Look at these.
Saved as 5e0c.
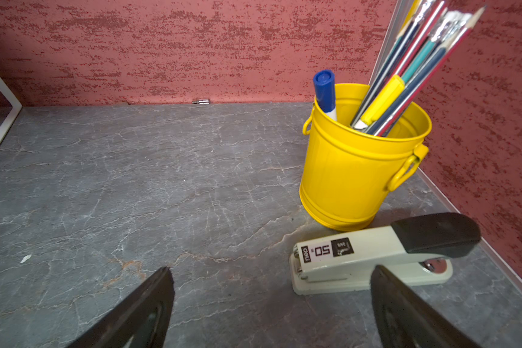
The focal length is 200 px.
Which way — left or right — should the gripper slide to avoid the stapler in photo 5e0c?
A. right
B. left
B. left
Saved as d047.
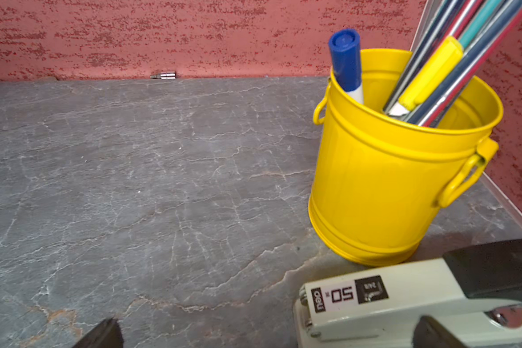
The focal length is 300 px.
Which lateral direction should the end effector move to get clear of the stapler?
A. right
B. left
B. left
